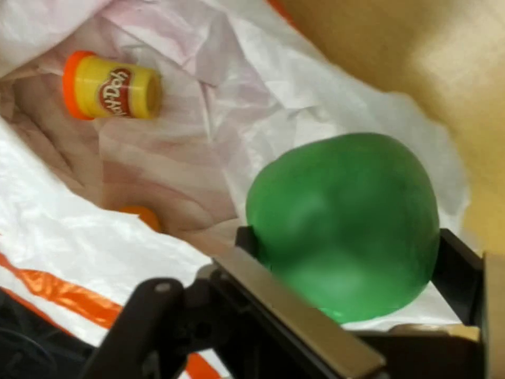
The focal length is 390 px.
Is the yellow Play-Doh tub seen at (141, 87) too big across to fit between gripper fingers set to 61mm?
(1) Yes
(2) No
2

Quick one: in the image, is the yellow Play-Doh tub seen at (141, 87) right of the green apple or left of it?
(1) right
(2) left
2

vertically in the picture, does the green apple go down or up to reach the yellow Play-Doh tub seen at (141, 87)?
(1) down
(2) up
2

In comparison to the yellow Play-Doh tub seen at (141, 87), how is the green apple placed relative to the camera: farther or closer?
(1) closer
(2) farther
1

